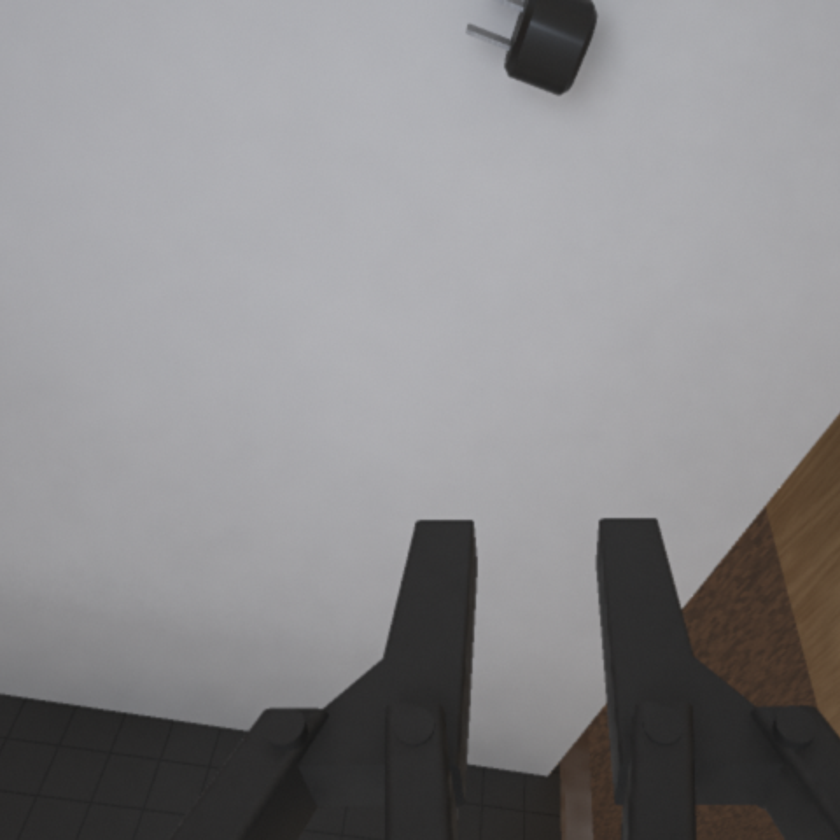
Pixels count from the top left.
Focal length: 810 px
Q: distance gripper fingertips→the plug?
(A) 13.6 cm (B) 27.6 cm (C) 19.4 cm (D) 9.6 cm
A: C
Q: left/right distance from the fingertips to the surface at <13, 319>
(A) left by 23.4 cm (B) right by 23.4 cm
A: A
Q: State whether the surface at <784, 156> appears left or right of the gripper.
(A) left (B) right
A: B
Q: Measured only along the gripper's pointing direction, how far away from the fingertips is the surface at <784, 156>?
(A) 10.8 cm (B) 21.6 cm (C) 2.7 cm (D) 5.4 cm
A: B
